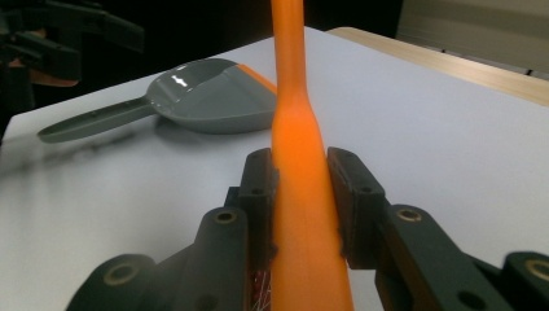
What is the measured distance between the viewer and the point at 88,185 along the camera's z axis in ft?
0.852

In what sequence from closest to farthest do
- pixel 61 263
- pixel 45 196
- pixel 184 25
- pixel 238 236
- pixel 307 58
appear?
pixel 238 236, pixel 61 263, pixel 45 196, pixel 307 58, pixel 184 25

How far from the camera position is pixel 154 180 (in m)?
0.254

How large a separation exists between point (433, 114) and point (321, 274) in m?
0.265

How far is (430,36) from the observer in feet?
4.386

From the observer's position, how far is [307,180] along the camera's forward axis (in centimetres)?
9.0

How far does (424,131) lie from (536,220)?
0.108 metres

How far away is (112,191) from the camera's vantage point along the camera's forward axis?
25.0cm

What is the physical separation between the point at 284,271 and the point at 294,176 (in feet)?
0.096

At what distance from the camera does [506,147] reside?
0.769ft

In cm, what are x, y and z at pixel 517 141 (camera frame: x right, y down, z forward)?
(20.8, -1.1, 23.8)

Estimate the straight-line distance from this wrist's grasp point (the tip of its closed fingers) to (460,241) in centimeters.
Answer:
13.5

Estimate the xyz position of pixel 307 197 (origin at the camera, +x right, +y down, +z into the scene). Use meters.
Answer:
(0.010, 0.013, 0.087)

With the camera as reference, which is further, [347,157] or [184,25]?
[184,25]

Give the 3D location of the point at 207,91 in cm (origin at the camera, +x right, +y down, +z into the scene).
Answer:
(-8.8, -8.5, 37.6)

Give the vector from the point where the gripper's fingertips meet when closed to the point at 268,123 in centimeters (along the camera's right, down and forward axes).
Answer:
(-1.4, -3.8, 17.6)

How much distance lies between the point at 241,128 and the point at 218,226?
0.225 m

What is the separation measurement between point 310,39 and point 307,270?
47.8cm

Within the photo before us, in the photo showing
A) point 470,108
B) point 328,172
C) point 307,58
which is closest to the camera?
point 328,172

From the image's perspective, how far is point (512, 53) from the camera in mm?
1109

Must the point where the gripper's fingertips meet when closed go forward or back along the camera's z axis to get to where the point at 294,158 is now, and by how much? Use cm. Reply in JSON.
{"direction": "back", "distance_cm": 1.9}

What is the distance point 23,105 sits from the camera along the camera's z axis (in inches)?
10.50

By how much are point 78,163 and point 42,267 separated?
0.394 ft

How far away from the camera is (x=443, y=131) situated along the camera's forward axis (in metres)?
0.260

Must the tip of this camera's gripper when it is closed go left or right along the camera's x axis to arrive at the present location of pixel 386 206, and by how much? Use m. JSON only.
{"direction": "right", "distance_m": 0.020}

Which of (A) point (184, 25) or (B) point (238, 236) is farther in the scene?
(A) point (184, 25)

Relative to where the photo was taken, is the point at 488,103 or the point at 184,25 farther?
the point at 184,25
